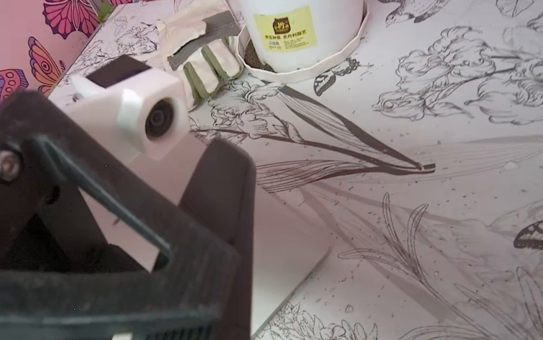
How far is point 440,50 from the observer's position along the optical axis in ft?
1.370

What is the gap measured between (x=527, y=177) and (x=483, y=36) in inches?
6.42

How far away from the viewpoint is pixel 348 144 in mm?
378

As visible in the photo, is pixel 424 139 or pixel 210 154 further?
pixel 424 139

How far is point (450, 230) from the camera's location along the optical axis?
31.1 cm

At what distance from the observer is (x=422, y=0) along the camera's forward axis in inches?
18.43

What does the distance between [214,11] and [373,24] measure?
0.250 meters

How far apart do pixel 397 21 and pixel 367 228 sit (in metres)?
0.260

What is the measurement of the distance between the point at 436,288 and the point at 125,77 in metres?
0.268

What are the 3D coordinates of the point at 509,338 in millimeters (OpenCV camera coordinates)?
(153, 107, 266)

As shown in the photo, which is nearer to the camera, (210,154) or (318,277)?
(210,154)

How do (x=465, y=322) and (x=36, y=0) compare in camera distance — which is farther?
(x=36, y=0)

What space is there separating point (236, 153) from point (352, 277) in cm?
23.3

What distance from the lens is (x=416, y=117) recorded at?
0.378m

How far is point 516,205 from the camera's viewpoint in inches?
12.36

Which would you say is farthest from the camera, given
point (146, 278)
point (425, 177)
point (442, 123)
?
point (442, 123)

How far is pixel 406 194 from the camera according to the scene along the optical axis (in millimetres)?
335

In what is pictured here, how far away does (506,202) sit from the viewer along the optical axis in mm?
316

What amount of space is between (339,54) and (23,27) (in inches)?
24.92

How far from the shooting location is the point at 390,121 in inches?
15.03

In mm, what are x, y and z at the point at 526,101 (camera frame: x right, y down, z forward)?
(216, -54, 362)

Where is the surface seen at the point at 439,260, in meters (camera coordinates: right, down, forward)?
(0.126, 0.068, 0.300)

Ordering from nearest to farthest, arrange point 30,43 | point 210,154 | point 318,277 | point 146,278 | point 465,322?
point 146,278
point 210,154
point 465,322
point 318,277
point 30,43
